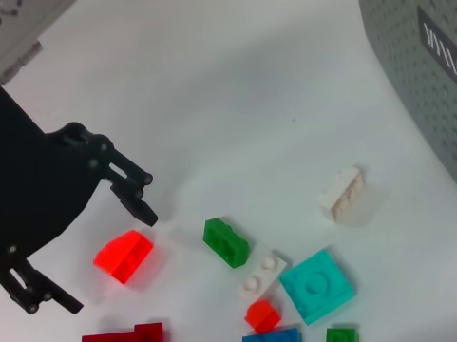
### If you cut the photo vertically between the small green plastic block near (230, 246) and the white block near (337, 199), would the white block near (337, 199) be on the right-hand piece?
yes

### Suppose a fan blew on the white block near (337, 199) from the side that faces the centre of the picture. Which way would it get pushed, left or right?
right

### A box must be placed so both the small green plastic block near (230, 246) and the teal square block near (316, 285) are to its left in the image. Which one should it sit just beside, the teal square block near (316, 285) or the small green plastic block near (230, 246)?
the teal square block

